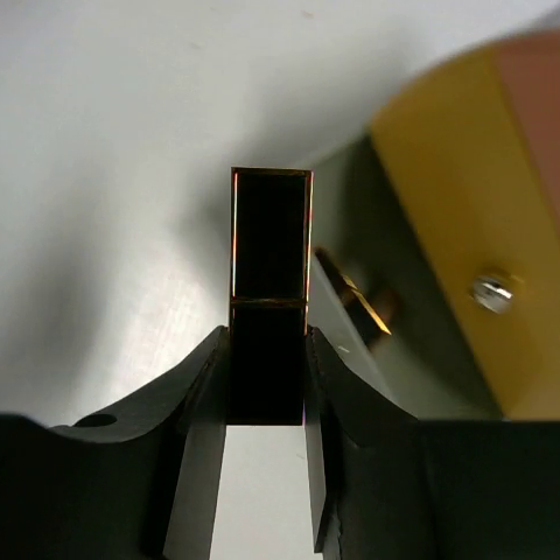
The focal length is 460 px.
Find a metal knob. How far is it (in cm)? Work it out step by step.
Location: (490, 292)
Edge pixels: (472, 284), (512, 303)
Apparent size = sqrt((512 - 472)^2 + (303 - 284)^2) = 44 px
Physical size ≈ 2.3 cm
Depth = focal length * physical size / apparent size = 460 * 2.3 / 44 = 24.0 cm
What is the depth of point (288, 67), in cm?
34.9
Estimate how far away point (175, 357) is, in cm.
29.2
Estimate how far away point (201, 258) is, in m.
0.305
